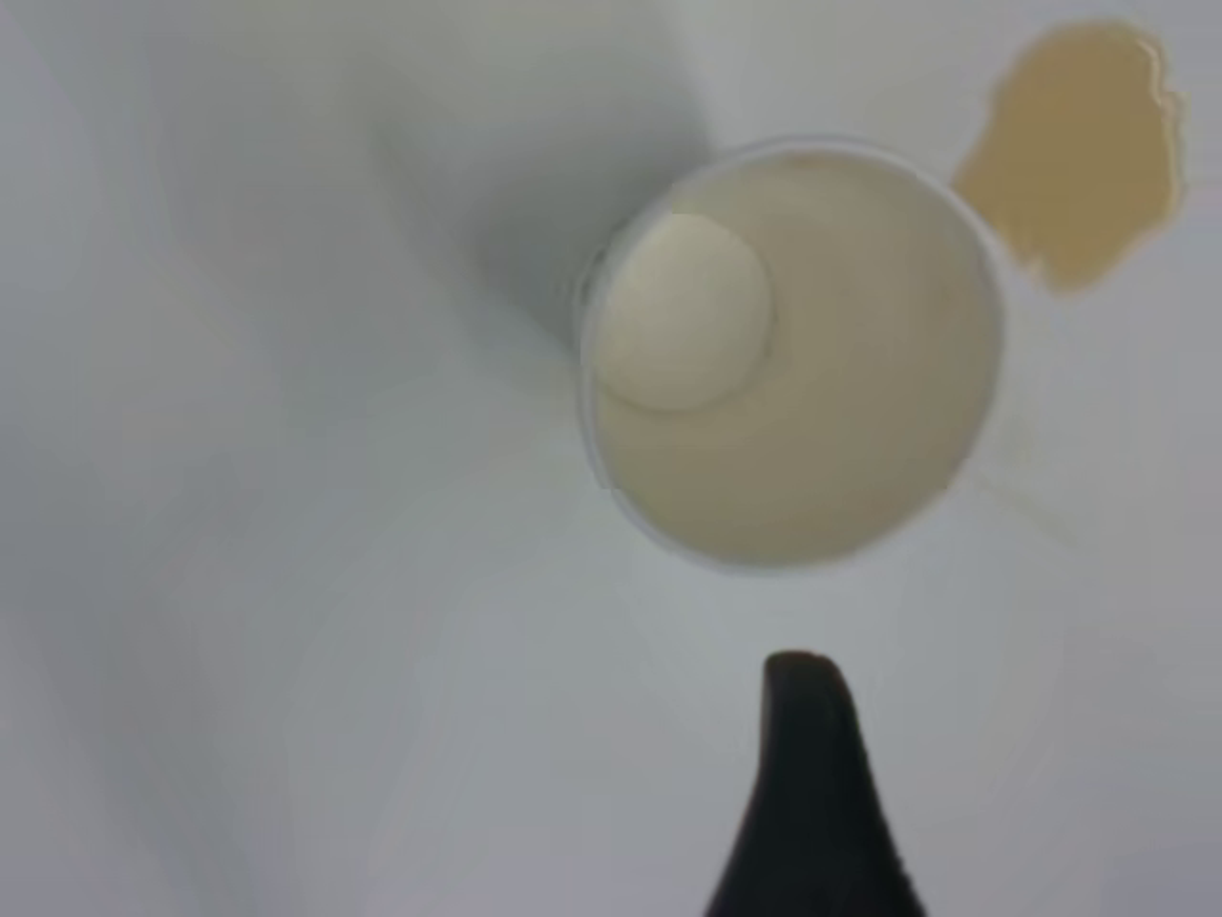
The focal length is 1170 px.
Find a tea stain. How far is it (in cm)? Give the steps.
Location: (1074, 149)
Endpoints: (1011, 68), (1156, 226)
Size in pixels = sqrt((1156 - 1011)^2 + (226 - 68)^2) = 214 px
Real size ≈ 7.1 cm
Depth = focal length * real size / size in pixels = 1170 * 7.1 / 214 = 38.8 cm
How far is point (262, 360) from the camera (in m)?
0.337
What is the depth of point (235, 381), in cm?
33.7
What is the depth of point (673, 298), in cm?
35.3
